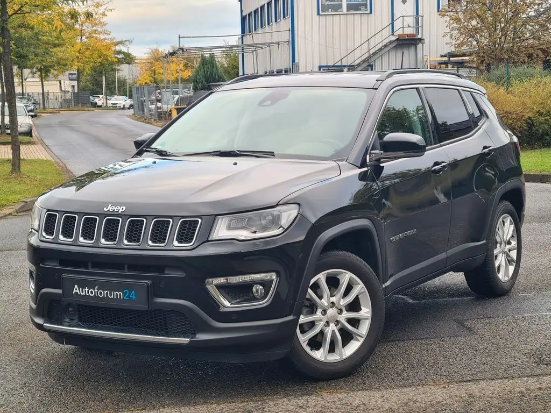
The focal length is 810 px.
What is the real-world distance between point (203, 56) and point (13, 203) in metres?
32.3

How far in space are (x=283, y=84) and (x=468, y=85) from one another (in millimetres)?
1717

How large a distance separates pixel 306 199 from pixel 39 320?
164 cm

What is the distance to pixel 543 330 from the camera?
5.62 m

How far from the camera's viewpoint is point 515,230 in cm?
680

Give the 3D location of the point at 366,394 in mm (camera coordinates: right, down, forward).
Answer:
(494, 1022, 4367)

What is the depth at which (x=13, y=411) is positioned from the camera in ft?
13.9

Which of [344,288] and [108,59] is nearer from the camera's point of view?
[344,288]

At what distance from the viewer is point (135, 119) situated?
161ft

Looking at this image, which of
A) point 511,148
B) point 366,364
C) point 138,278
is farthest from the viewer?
point 511,148

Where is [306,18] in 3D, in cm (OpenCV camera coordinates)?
(143, -859, 3672)

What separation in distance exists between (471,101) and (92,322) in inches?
145

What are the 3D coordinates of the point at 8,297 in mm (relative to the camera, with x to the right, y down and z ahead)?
(-2290, 783, 6922)

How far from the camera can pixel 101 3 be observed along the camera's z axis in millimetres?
70688

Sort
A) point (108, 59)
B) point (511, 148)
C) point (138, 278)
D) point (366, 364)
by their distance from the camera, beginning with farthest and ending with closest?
point (108, 59), point (511, 148), point (366, 364), point (138, 278)

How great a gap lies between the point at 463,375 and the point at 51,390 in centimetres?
236

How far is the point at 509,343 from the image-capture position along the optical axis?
17.5 ft

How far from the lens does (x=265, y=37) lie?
43406mm

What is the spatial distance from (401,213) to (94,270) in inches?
78.2

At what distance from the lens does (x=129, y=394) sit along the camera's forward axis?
4.44m

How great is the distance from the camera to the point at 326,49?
37156 mm

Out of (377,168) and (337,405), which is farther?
(377,168)

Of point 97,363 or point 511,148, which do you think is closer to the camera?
point 97,363
